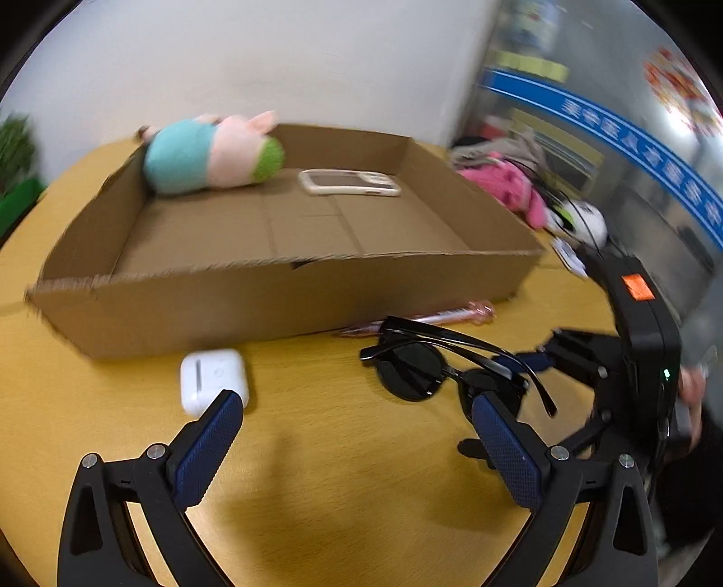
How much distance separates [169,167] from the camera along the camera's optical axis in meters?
0.24

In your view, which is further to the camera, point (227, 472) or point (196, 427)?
point (227, 472)

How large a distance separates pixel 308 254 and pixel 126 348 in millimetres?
185

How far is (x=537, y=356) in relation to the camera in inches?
6.81

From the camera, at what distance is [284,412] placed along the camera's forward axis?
162 mm

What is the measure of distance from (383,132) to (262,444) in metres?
1.06

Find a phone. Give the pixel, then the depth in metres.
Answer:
(348, 182), 0.394 metres

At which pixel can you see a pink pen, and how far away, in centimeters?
(452, 313), 24.5 centimeters

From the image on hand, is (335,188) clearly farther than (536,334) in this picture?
Yes

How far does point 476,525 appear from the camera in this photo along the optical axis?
12.8 cm

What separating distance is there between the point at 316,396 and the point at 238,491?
0.08 metres

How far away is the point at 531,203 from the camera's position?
0.51 metres

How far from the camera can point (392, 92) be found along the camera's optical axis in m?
0.76

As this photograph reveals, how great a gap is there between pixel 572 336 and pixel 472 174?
532 mm

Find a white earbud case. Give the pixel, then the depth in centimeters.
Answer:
(212, 379), 14.3 centimeters

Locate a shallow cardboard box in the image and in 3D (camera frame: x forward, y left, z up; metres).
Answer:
(270, 302), at (0.155, 0.050, 0.005)

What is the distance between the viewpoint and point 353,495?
0.14 metres

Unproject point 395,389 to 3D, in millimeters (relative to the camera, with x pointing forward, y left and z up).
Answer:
(185, -26, -53)

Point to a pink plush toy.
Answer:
[510, 185]

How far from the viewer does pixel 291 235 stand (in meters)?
0.28

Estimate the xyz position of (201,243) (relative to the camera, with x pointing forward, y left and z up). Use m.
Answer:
(0.242, 0.157, 0.069)

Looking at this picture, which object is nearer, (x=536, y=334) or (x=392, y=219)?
(x=536, y=334)
